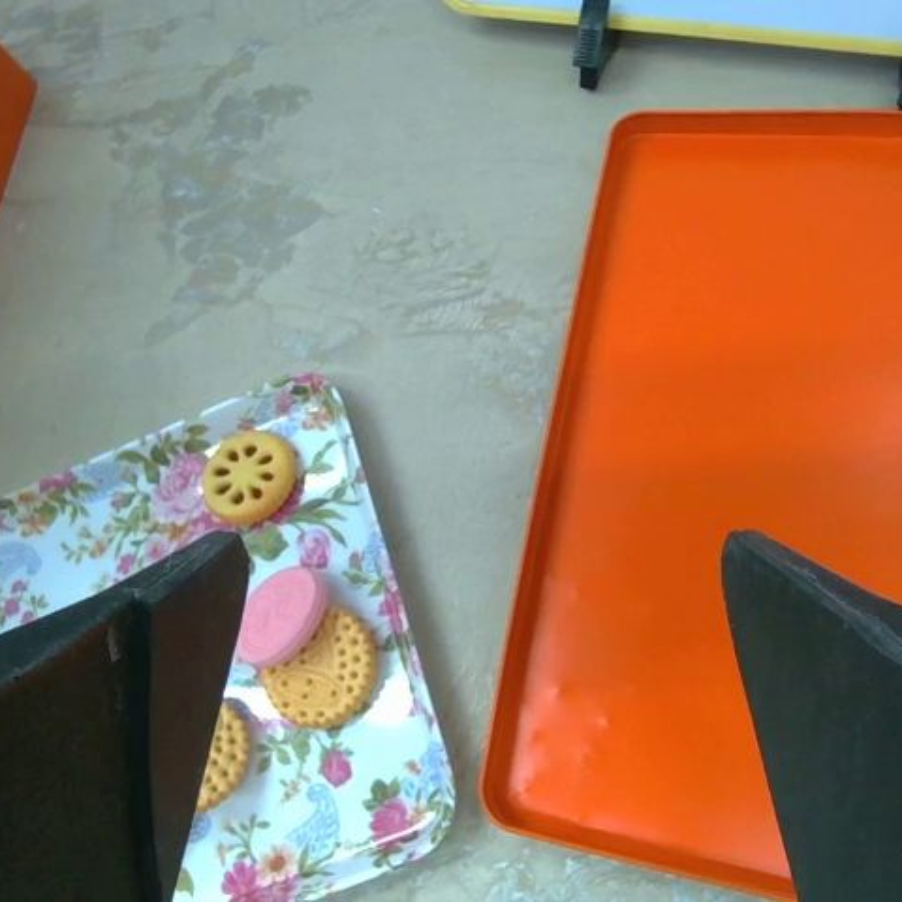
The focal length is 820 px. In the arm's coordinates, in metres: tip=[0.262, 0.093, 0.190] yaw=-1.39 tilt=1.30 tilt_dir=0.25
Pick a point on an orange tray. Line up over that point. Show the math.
Orange tray: pixel (831, 389)
Going straight down, the gripper lands at: (601, 683)
Gap right in the picture ≈ 0.099 m
Gap up in the picture ≈ 0.112 m
Picture right, in the arm's axes = (cos(yaw), sin(yaw)) = (cos(-1.39), sin(-1.39)) = (0.180, -0.984)
Picture up, in the arm's axes = (-sin(yaw), cos(yaw)) = (0.984, 0.180)
Move = gap right · picture right + gap up · picture up = 0.099 · (0.180, -0.984) + 0.112 · (0.984, 0.180) = (0.128, -0.077) m
Goal = tip + move = (0.262, 0.093) + (0.128, -0.077) = (0.390, 0.016) m
Distance to move = √(0.128² + (-0.077)²) = 0.149 m
Lined up already (within 0.02 m)? 0.149 ≥ 0.02, so no
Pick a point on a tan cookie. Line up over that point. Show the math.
Tan cookie: pixel (318, 684)
Going straight down, the gripper lands at: (601, 683)
Gap right in the picture ≈ -0.110 m
Gap up in the picture ≈ 0.001 m
Picture right, in the arm's axes = (cos(yaw), sin(yaw)) = (cos(-1.39), sin(-1.39)) = (0.180, -0.984)
Picture up, in the arm's axes = (-sin(yaw), cos(yaw)) = (0.984, 0.180)
Move = gap right · picture right + gap up · picture up = -0.110 · (0.180, -0.984) + 0.001 · (0.984, 0.180) = (-0.019, 0.108) m
Goal = tip + move = (0.262, 0.093) + (-0.019, 0.108) = (0.243, 0.201) m
Distance to move = √((-0.019)² + 0.108²) = 0.110 m
Lined up already (within 0.02 m)? 0.110 ≥ 0.02, so no
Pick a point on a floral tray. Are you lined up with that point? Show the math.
Floral tray: pixel (333, 816)
Going straight down, the gripper lands at: (601, 683)
Gap right in the picture ≈ -0.106 m
Gap up in the picture ≈ -0.048 m
Picture right, in the arm's axes = (cos(yaw), sin(yaw)) = (cos(-1.39), sin(-1.39)) = (0.180, -0.984)
Picture up, in the arm's axes = (-sin(yaw), cos(yaw)) = (0.984, 0.180)
Move = gap right · picture right + gap up · picture up = -0.106 · (0.180, -0.984) + (-0.048) · (0.984, 0.180) = (-0.066, 0.096) m
Goal = tip + move = (0.262, 0.093) + (-0.066, 0.096) = (0.196, 0.189) m
Distance to move = √((-0.066)² + 0.096²) = 0.116 m
Lined up (within 0.02 m)? 0.116 ≥ 0.02, so no
